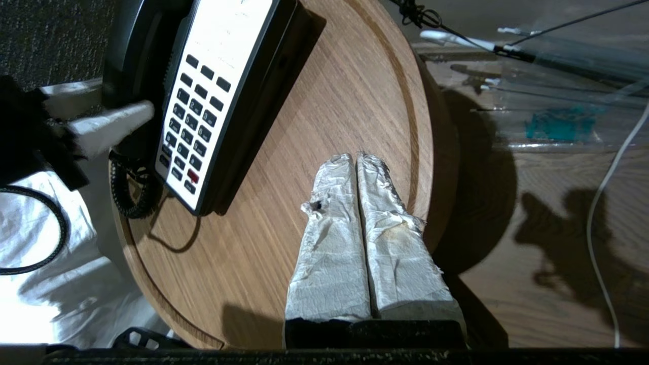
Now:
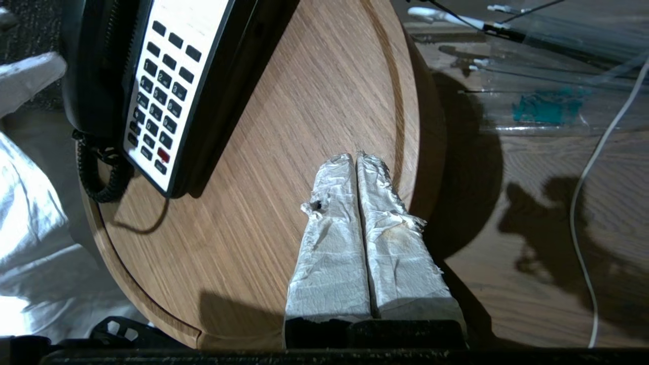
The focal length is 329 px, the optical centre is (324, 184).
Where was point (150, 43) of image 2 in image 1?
[183, 74]
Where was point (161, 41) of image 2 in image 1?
[194, 72]
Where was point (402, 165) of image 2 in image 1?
[417, 187]
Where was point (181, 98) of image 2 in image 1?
[211, 124]
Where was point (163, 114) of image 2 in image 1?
[193, 139]
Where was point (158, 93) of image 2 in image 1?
[190, 119]
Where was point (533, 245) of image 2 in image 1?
[551, 258]
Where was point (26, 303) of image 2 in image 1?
[56, 313]
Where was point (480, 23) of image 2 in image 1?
[491, 45]
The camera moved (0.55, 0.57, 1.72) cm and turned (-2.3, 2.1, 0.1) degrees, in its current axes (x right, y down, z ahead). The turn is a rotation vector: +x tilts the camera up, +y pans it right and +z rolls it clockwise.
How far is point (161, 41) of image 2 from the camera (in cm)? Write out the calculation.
Same point in image 1: (194, 72)
Lens distortion: small
Corrected for the turn = (194, 72) rotated by (2.3, -2.1, -0.1) degrees = (178, 55)
Shift in x = 178 - 161 = 17 px
Pixels from centre = 178 - 324 = -146 px
Depth = (focal length · move right - pixels from centre · move ahead) / shift = (329 · 0.55 - (-146) · 1.72) / 17 = (180.95 - (-251.12)) / 17 = 432.07 / 17 = 25.4 cm
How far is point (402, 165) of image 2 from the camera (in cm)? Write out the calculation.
Same point in image 1: (417, 187)
Lens distortion: small
Corrected for the turn = (417, 187) rotated by (2.3, -2.1, -0.1) degrees = (404, 174)
Shift in y = 174 - 165 = 9 px, too small to triangulate
Estimated depth ≈ 22.4 cm
